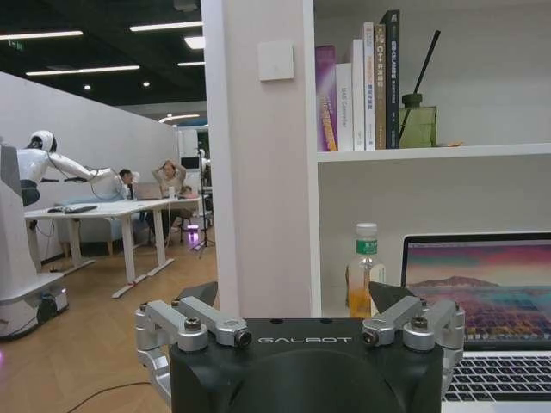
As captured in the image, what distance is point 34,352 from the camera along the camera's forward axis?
80.08 inches

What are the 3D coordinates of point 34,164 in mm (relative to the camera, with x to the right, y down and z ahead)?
(-1750, -322, 2446)

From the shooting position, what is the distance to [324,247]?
0.88m

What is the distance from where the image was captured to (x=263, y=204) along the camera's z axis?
0.89 meters

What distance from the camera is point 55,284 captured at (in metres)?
2.54

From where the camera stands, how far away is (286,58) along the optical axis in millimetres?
831

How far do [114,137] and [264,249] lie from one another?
4947 millimetres

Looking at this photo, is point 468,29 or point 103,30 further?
point 103,30

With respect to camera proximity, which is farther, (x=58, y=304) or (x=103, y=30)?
(x=103, y=30)

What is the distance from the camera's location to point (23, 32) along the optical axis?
5.29 metres

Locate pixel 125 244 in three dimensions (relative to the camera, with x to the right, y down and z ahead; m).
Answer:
(-1.327, 0.315, 2.983)

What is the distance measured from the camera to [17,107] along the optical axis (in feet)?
11.71

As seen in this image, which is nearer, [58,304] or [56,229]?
[58,304]

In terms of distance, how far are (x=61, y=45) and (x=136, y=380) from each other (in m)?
5.69

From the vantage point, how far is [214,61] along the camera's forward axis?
2.770 ft

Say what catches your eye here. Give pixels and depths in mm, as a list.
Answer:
- laptop (481, 300): 526 mm

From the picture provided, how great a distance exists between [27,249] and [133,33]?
452.4cm

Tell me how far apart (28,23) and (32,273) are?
476.2 cm
